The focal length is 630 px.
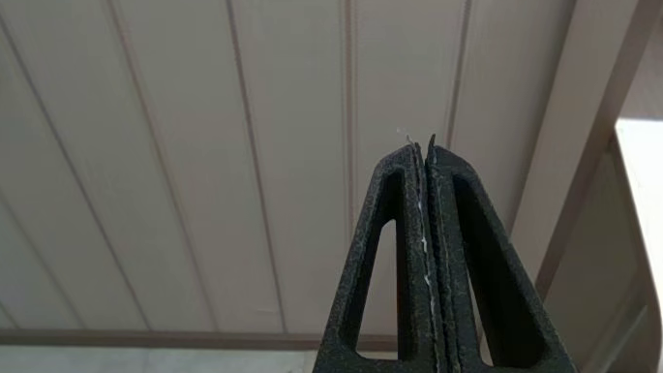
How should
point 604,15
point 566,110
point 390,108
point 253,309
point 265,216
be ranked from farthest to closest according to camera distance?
1. point 253,309
2. point 265,216
3. point 390,108
4. point 566,110
5. point 604,15

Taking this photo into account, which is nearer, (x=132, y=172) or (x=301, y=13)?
(x=301, y=13)

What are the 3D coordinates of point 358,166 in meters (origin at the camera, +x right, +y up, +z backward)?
(0.036, 0.026, -0.812)

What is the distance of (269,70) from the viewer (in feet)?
2.32

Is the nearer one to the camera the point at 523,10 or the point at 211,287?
the point at 523,10

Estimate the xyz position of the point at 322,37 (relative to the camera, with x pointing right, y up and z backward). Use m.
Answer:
(-0.008, 0.157, -0.673)

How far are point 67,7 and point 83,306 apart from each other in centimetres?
59.6

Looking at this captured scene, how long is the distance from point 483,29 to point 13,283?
839 millimetres

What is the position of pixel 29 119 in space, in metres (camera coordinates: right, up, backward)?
(-0.360, 0.080, -0.782)

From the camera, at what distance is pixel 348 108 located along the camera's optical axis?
29.18 inches

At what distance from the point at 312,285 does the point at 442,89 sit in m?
0.43

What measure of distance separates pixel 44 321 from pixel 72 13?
66.3 cm

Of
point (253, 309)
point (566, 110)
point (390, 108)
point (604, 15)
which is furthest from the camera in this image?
point (253, 309)

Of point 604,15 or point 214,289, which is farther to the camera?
point 214,289

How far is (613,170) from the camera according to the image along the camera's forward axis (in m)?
0.52

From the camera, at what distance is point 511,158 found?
2.565 feet

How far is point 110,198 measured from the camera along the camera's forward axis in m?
0.88

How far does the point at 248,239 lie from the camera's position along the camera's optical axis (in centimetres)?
93.7

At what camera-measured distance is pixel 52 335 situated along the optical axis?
45.81 inches

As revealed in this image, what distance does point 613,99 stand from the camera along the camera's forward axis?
47.1cm

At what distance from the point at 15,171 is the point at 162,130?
0.729 ft

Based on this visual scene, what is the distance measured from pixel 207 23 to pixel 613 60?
404mm

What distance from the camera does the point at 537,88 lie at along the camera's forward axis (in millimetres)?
698
